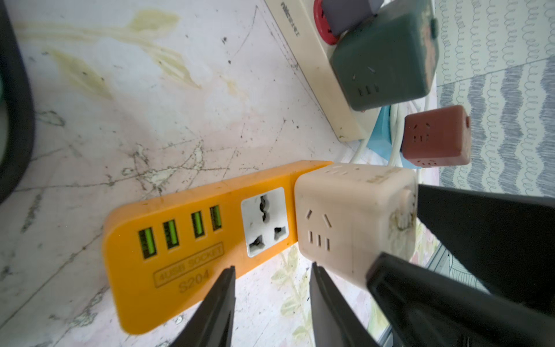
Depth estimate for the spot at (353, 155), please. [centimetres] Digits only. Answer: 24.8
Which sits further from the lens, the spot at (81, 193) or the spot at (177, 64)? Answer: spot at (177, 64)
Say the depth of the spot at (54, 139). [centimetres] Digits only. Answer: 8.8
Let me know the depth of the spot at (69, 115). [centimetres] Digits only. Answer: 9.1
